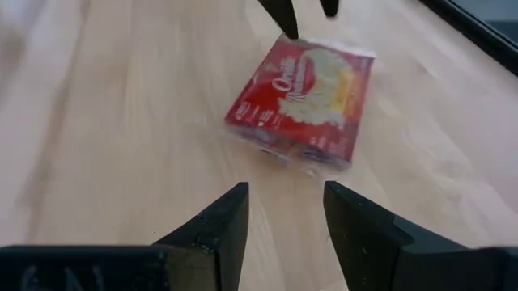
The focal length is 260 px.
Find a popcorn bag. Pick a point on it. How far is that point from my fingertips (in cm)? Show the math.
Where the fingertips would meet: at (285, 191), depth: about 10.9 cm
Popcorn bag: at (294, 113), depth: about 21.7 cm
Forward = object depth - fingertip depth = 21.7 - 10.9 = 10.8 cm
Right of the fingertips: about 1.8 cm
Down from the fingertips: about -4.6 cm
Distance = sqrt(forward^2 + right^2 + down^2) = sqrt(10.8^2 + 1.8^2 + (-4.6)^2) = 11.9 cm
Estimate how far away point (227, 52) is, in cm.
29.6
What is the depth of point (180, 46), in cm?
29.6
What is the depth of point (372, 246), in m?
0.068
